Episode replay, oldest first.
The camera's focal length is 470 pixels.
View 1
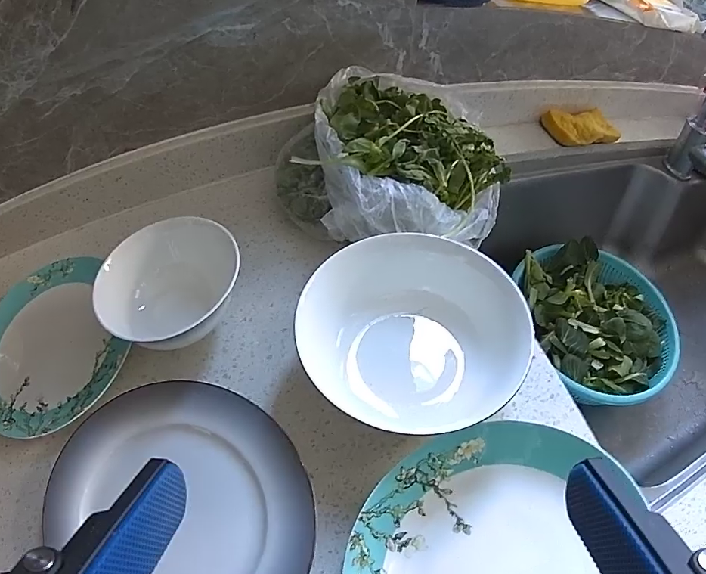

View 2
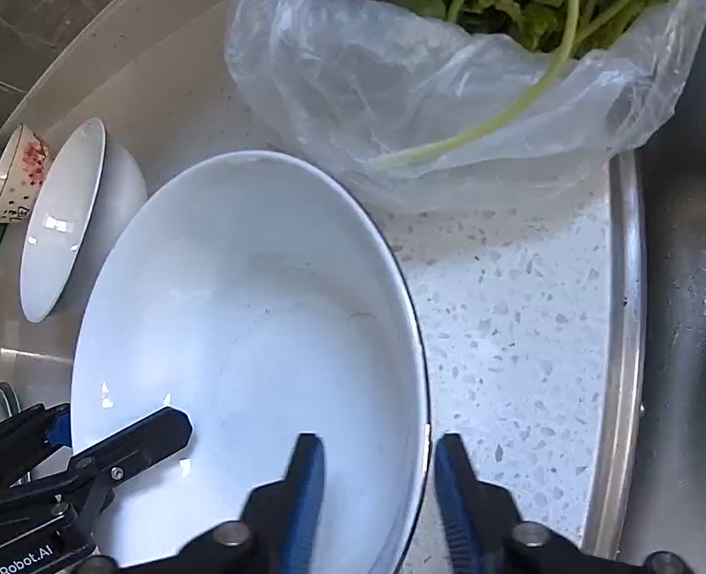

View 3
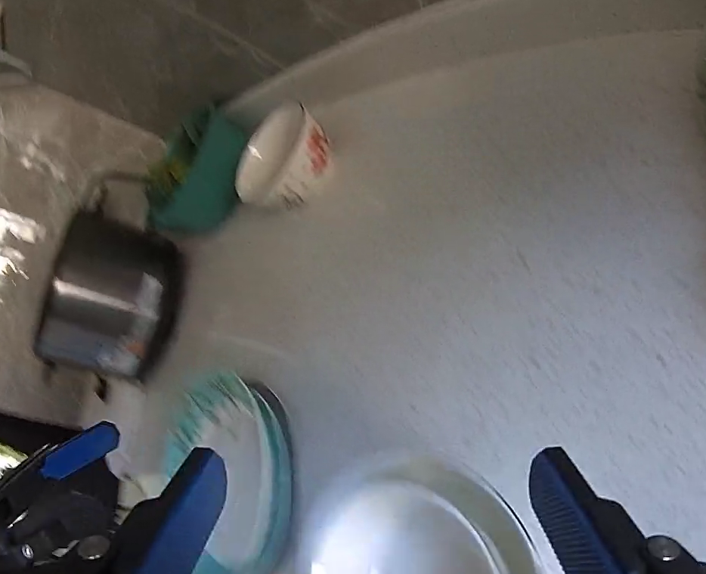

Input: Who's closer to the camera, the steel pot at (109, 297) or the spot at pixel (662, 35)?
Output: spot at pixel (662, 35)
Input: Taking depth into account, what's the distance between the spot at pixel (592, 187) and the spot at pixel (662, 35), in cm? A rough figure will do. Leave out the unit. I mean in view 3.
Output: 14
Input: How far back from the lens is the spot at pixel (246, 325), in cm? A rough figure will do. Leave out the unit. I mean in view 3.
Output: 49
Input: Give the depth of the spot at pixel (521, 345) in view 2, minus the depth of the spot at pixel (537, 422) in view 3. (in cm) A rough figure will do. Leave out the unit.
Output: -10
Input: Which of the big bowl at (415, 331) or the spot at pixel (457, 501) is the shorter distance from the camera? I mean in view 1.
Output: spot at pixel (457, 501)
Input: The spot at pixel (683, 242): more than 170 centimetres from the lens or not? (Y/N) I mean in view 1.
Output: N.
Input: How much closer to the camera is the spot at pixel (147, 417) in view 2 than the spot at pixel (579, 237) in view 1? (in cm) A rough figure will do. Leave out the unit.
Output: 51
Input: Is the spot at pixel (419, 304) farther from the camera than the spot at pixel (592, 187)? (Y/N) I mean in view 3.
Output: Y.
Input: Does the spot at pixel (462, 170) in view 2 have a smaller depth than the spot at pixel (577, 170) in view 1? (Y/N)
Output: Y.
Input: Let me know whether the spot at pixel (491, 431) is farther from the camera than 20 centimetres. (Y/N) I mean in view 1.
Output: Y.
